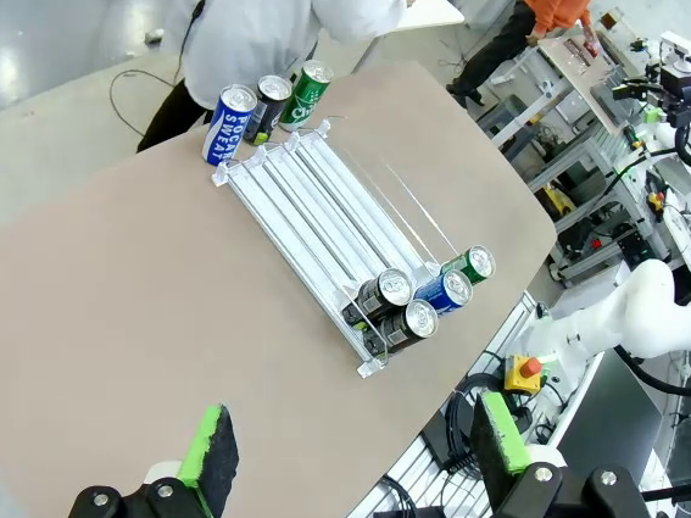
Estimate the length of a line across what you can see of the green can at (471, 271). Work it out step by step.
True span ~ 4.7 cm
Endpoints: (461, 255), (478, 282)
Apparent span = sqrt((478 - 461)**2 + (282 - 255)**2) = 32 px
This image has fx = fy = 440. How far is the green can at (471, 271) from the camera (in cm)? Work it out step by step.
Depth = focal length * true span / apparent span = 440 * 4.7 / 32 = 64.6 cm
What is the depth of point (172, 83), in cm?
178.8
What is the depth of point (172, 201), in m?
0.608
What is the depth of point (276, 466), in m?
0.538
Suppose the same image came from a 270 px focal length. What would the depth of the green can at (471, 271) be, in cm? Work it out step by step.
Depth = focal length * true span / apparent span = 270 * 4.7 / 32 = 39.7 cm
